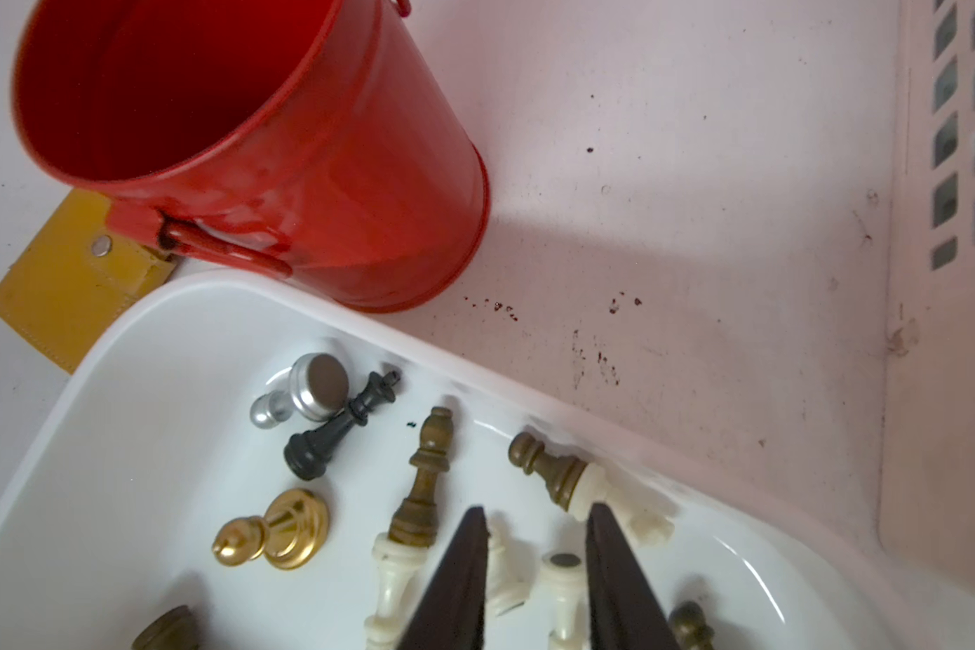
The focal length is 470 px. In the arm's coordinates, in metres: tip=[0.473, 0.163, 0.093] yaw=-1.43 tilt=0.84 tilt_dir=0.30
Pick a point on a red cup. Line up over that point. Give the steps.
Red cup: pixel (297, 147)
Spot straight below the gripper: (578, 498)
Error right in the image: about -0.059 m
Error up in the image: about 0.078 m
Image right, in the arm's axes = (cos(yaw), sin(yaw)) = (cos(-1.43), sin(-1.43)) = (0.140, -0.990)
Image up, in the arm's axes = (-sin(yaw), cos(yaw)) = (0.990, 0.140)
Move = error right * image right + error up * image up = -0.059 * (0.140, -0.990) + 0.078 * (0.990, 0.140) = (0.069, 0.069) m
Target = tip + move = (0.473, 0.163) + (0.069, 0.069) = (0.542, 0.232) m
Length of the move = sqrt(0.069^2 + 0.069^2) = 0.098 m
Lined up to begin with (within 0.02 m)? 0.098 >= 0.02, so no
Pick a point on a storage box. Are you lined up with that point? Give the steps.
Storage box: pixel (217, 281)
Spot straight below the gripper: (578, 498)
Error right in the image: about -0.112 m
Error up in the image: about 0.061 m
Image right, in the arm's axes = (cos(yaw), sin(yaw)) = (cos(-1.43), sin(-1.43)) = (0.140, -0.990)
Image up, in the arm's axes = (-sin(yaw), cos(yaw)) = (0.990, 0.140)
Move = error right * image right + error up * image up = -0.112 * (0.140, -0.990) + 0.061 * (0.990, 0.140) = (0.045, 0.119) m
Target = tip + move = (0.473, 0.163) + (0.045, 0.119) = (0.518, 0.282) m
Length of the move = sqrt(0.045^2 + 0.119^2) = 0.127 m
Lined up (within 0.02 m)? 0.127 >= 0.02, so no
